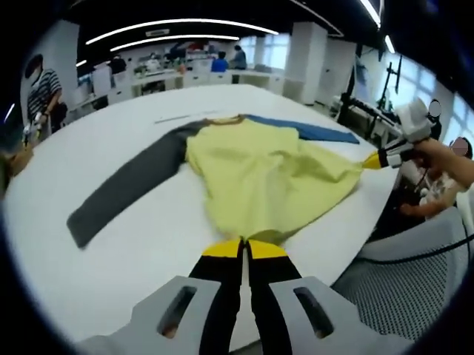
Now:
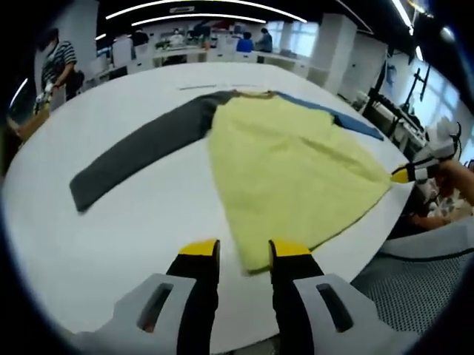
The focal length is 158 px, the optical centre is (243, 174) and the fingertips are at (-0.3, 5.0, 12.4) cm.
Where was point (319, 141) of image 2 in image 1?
[289, 156]
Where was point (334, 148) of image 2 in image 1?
[304, 161]
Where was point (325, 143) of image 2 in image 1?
[295, 157]
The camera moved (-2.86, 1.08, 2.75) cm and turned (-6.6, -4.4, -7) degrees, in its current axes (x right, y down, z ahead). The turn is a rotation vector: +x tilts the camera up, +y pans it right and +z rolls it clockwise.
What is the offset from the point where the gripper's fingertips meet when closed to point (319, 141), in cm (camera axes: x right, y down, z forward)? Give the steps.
In image 1: (289, 156)
Lens distortion: too large to triangulate
Estimated depth: about 28.3 cm
Right of the camera: about 15.3 cm
Down from the camera: about -6.7 cm
Offset = (right, down, depth) - fingertips = (15.3, -6.7, 28.3) - (-0.3, 5.0, 12.4) = (15.6, -11.7, 15.9) cm
Between the fingers? no
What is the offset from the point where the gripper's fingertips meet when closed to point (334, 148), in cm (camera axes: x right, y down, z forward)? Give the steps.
In image 1: (304, 161)
Lens distortion: too large to triangulate
Estimated depth: about 27.4 cm
Right of the camera: about 18.3 cm
Down from the camera: about -5.3 cm
Offset = (right, down, depth) - fingertips = (18.3, -5.3, 27.4) - (-0.3, 5.0, 12.4) = (18.6, -10.3, 15.0) cm
Between the fingers? no
